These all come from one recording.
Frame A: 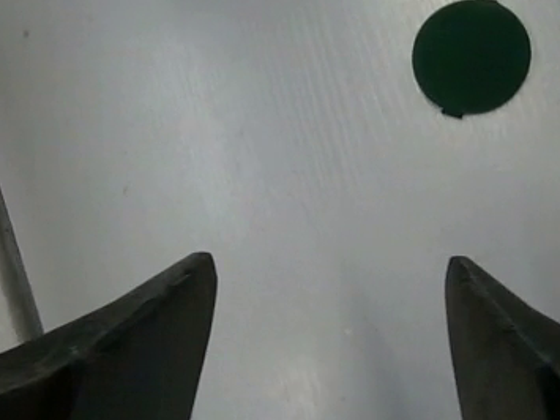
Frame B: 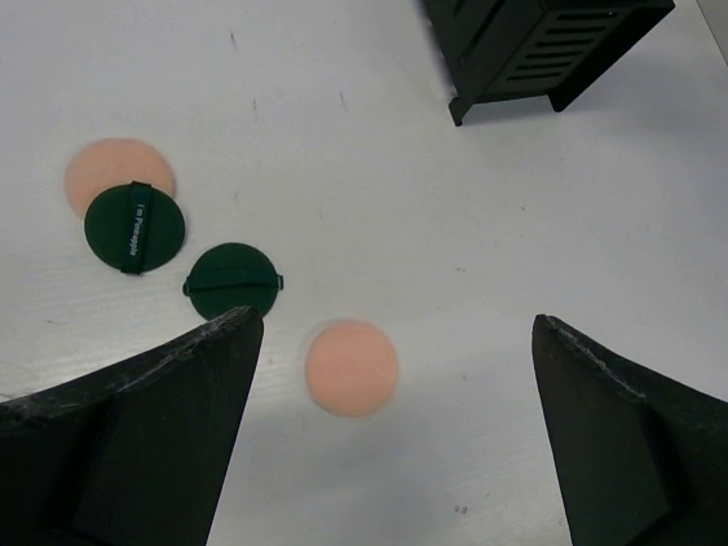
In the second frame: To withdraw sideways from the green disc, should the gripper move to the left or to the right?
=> right
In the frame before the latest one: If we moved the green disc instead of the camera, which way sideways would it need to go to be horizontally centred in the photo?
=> left
